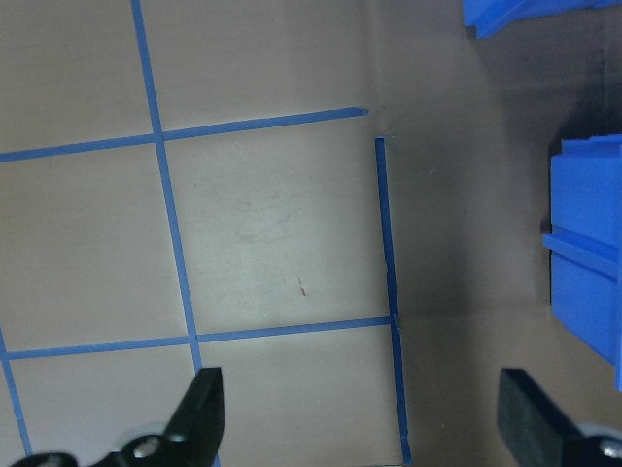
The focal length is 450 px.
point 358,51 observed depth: 47 cm
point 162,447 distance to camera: 11 cm
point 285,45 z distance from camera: 47 cm
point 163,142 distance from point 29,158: 16 cm
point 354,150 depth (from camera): 49 cm
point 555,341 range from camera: 52 cm
